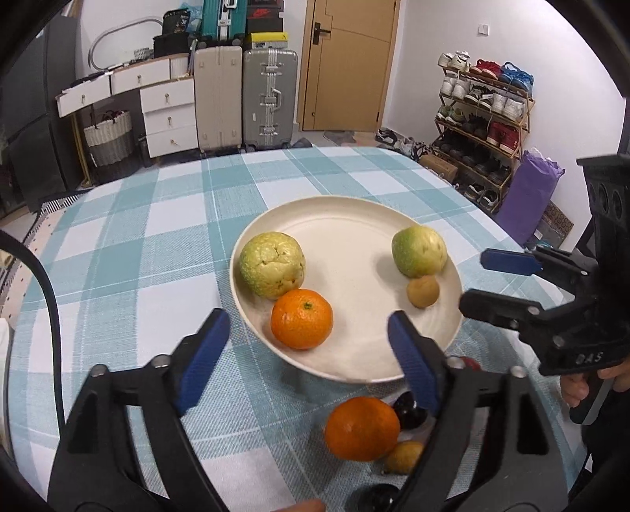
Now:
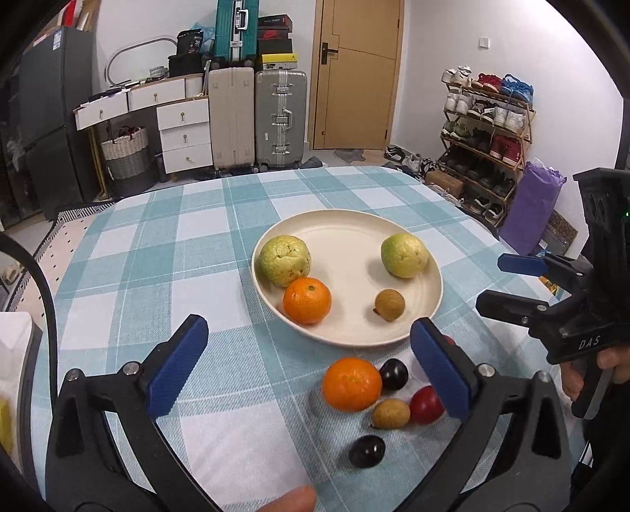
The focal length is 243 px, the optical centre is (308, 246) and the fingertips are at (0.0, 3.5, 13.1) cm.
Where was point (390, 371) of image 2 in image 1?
[407, 409]
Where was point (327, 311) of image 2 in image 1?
[328, 334]
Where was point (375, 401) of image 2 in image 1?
[390, 446]
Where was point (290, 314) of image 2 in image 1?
[280, 339]
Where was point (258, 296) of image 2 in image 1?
[239, 311]
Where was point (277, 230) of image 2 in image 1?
[264, 222]
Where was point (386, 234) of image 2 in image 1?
[395, 225]
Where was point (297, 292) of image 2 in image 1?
[288, 312]
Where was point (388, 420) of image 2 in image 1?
[406, 470]
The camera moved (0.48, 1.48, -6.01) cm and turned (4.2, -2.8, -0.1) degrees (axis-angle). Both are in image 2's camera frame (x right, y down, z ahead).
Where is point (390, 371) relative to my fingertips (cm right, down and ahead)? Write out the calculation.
Same point in image 1: (407, 409)
Lens distortion: too large to triangulate
Depth ≈ 17.4 cm
Right of the camera ≈ 6.8 cm
Down from the camera ≈ 10.4 cm
From the fingertips = (right, down, depth) − fingertips = (6.8, 10.4, 17.4) − (0.0, 3.5, 13.1) = (6.8, 6.9, 4.3) cm
Would closing now pinch that exact spot? no
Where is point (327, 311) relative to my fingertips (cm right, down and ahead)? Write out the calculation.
Same point in image 1: (328, 334)
Lens distortion: small
Corrected for the turn = (328, 334) rotated by (-4.2, 2.8, 0.1) degrees = (341, 355)
Parallax in y = 355 − 311 = 44 px
Pixels from centre = 355 − 246 = 109 px
Depth = (focal length × move down − pixels from centre × move ahead) ÷ parallax = (243 × 1.48 − 109 × (-6.01)) ÷ 44 = (359.64 − (-655.09)) ÷ 44 = 1014.73 ÷ 44 = 23.1 cm
Right of the camera ≈ 1.9 cm
Down from the camera ≈ 6.4 cm
From the fingertips = (right, down, depth) − fingertips = (1.9, 6.4, 23.1) − (0.0, 3.5, 13.1) = (1.9, 2.9, 10.0) cm
Would closing now pinch that exact spot? no
